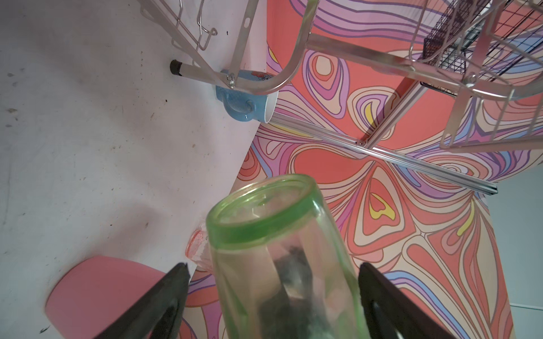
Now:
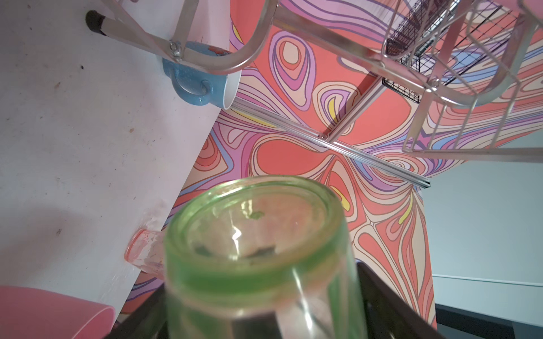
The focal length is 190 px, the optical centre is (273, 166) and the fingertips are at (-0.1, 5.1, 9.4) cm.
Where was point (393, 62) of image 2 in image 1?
[423, 65]
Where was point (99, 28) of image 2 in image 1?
[178, 72]
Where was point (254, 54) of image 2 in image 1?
[292, 74]
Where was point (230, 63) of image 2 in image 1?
[272, 84]
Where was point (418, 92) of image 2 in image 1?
[454, 90]
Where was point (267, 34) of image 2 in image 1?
[302, 57]
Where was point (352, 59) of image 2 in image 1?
[380, 68]
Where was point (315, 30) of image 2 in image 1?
[344, 47]
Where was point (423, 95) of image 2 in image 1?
[459, 92]
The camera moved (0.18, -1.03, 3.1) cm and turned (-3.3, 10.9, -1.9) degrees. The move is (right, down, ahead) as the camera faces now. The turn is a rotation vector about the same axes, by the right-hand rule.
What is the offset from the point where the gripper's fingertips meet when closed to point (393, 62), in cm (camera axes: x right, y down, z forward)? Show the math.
In image 1: (423, 65)
Lens distortion: small
With the camera's turn undone = (423, 65) rotated by (3.3, -10.9, 1.9) degrees = (378, 68)
Disparity in x = 378 − 393 = -15 px
Pixels from centre = 378 − 273 = 105 px
Depth = (focal length × move right − pixels from centre × move ahead) / disparity = (190 × 0.18 − 105 × 3.1) / (-15) = (34.2 − 325.5) / (-15) = -291.3 / (-15) = 19.4 cm
Right of the camera ≈ 12.2 cm
Down from the camera ≈ -9.9 cm
Offset = (right, down, depth) − fingertips = (12.2, -9.9, 19.4) − (-0.1, 5.1, 9.4) = (12.3, -15.0, 10.0) cm
Is that point where the fingertips would close? no
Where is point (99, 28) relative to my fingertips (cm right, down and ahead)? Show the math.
In image 1: (178, 72)
Lens distortion: small
With the camera's turn undone = (178, 72) rotated by (3.3, -10.9, 1.9) degrees = (127, 40)
Disparity in x = 127 − 99 = 28 px
Pixels from centre = 127 − 273 = -146 px
Depth = (focal length × move right − pixels from centre × move ahead) / disparity = (190 × 0.18 − (-146) × 3.1) / 28 = (34.2 − (-452.6)) / 28 = 486.8 / 28 = 17.4 cm
Right of the camera ≈ -16.0 cm
Down from the camera ≈ -11.8 cm
Offset = (right, down, depth) − fingertips = (-16.0, -11.8, 17.4) − (-0.1, 5.1, 9.4) = (-15.9, -16.9, 8.0) cm
Is that point where the fingertips would close? no
